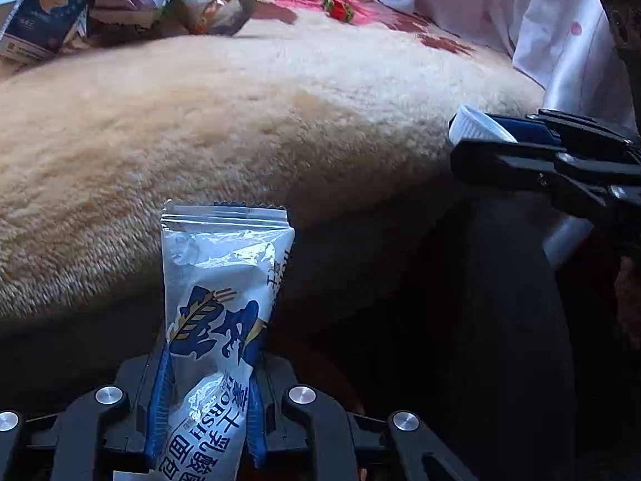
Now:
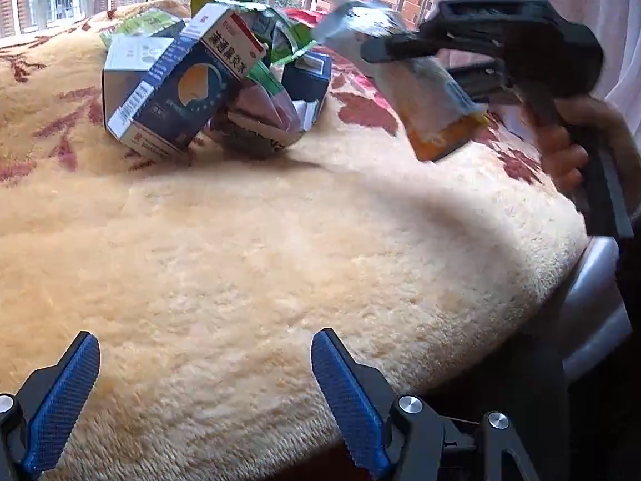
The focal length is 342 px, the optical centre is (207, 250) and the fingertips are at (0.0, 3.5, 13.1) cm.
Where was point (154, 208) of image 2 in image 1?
[15, 87]
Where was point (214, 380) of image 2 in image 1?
[25, 182]
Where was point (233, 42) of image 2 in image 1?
out of view
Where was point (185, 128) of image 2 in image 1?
[53, 32]
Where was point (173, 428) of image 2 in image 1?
out of view
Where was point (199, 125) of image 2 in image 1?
[66, 29]
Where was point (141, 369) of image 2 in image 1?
out of view
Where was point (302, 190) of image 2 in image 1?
[151, 50]
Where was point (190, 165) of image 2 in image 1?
[57, 58]
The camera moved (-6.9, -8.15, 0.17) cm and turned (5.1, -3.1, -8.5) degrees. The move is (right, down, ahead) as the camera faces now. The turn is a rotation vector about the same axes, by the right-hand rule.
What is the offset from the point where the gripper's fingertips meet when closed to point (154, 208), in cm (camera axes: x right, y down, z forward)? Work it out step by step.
Match in image 1: (15, 87)
Lens distortion: too large to triangulate
Depth ≈ 19.0 cm
Right of the camera = (x - centre x) × depth / focal length = (154 - 207) × 19.0 / 342 = -2.9 cm
Down from the camera = (y - centre y) × depth / focal length = (208 - 250) × 19.0 / 342 = -2.3 cm
Offset = (right, down, depth) - fingertips = (-2.9, -2.3, 19.0) - (0.0, 3.5, 13.1) = (-2.9, -5.8, 5.9) cm
Between the fingers? no
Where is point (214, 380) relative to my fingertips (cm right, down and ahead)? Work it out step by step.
Match in image 1: (25, 182)
Lens distortion: too large to triangulate
Depth ≈ 13.3 cm
Right of the camera ≈ 0.3 cm
Down from the camera ≈ 5.3 cm
Offset = (right, down, depth) - fingertips = (0.3, 5.3, 13.3) - (0.0, 3.5, 13.1) = (0.3, 1.8, 0.2) cm
Between the fingers? no
